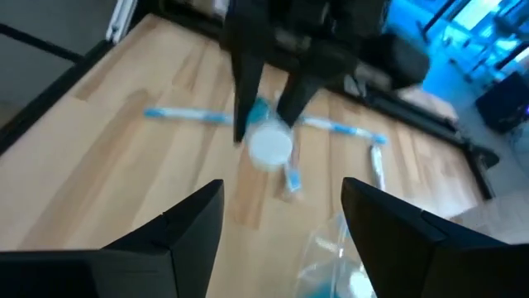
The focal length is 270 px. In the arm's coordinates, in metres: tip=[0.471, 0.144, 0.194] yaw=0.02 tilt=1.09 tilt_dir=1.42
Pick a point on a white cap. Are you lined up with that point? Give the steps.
White cap: at (270, 143)
Spot straight below the gripper: (207, 296)
Error right in the picture ≈ -0.005 m (as if seen from straight overhead; perspective puts the point's pixel right of the landing spot)
Error up in the picture ≈ 0.030 m
Picture right, in the arm's axes = (cos(yaw), sin(yaw)) = (cos(0.02), sin(0.02)) = (1.000, 0.020)
Picture up, in the arm's axes = (-sin(yaw), cos(yaw)) = (-0.020, 1.000)
Move = error right * picture right + error up * picture up = -0.005 * (1.000, 0.020) + 0.030 * (-0.020, 1.000) = (-0.006, 0.030) m
Target = tip + move = (0.471, 0.144) + (-0.006, 0.030) = (0.465, 0.174) m
Distance to move = sqrt((-0.006)^2 + 0.030^2) = 0.031 m
Lined up (within 0.02 m)? 0.031 >= 0.02, so no
